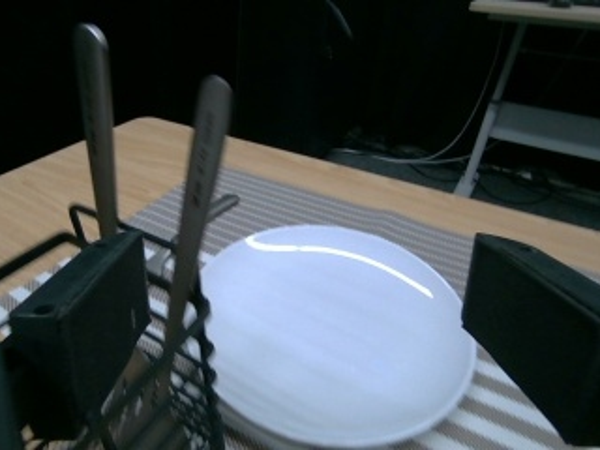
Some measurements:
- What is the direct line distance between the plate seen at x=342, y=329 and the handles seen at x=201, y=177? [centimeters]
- 21 cm.
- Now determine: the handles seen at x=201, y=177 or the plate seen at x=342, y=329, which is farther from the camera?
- The plate.
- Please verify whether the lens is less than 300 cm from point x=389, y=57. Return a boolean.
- True
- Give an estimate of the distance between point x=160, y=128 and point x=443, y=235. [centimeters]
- 42 cm.
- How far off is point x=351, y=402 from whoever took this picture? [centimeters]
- 25 cm.
